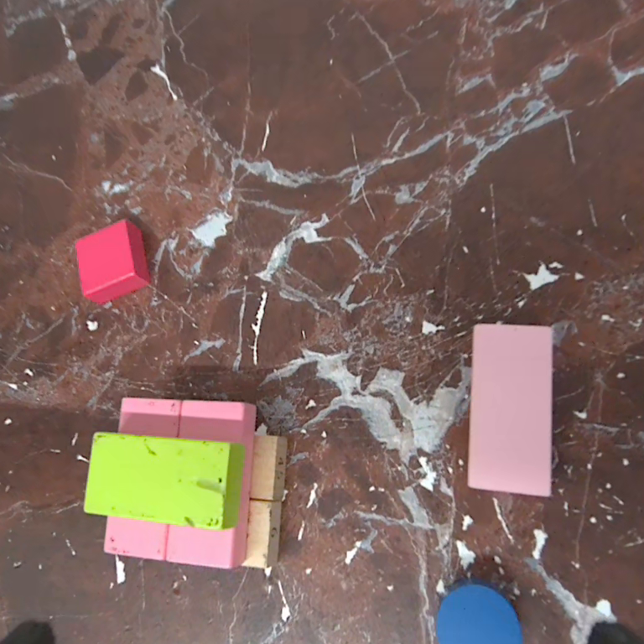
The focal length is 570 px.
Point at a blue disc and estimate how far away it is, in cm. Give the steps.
Location: (481, 634)
Edge pixels: (437, 631), (521, 631)
Size in pixels = 521 - 437 = 84 px
True size ≈ 2.9 cm
Depth = focal length · true size / size in pixels = 570 · 2.9 / 84 = 19.7 cm
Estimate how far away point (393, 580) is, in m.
0.23
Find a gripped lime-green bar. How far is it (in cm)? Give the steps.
Location: (168, 480)
Edge pixels: (89, 471), (241, 488)
Size in pixels = √((241 - 89)² + (488 - 471)²) = 153 px
True size ≈ 6.3 cm
Depth = focal length · true size / size in pixels = 570 · 6.3 / 153 = 23.5 cm
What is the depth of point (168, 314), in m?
0.28
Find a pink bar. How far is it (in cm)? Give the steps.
Location: (510, 400)
Edge pixels: (470, 408), (551, 411)
Size in pixels = √((551 - 470)² + (411 - 408)²) = 81 px
True size ≈ 3.0 cm
Depth = focal length · true size / size in pixels = 570 · 3.0 / 81 = 21.1 cm
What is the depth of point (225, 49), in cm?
30.9
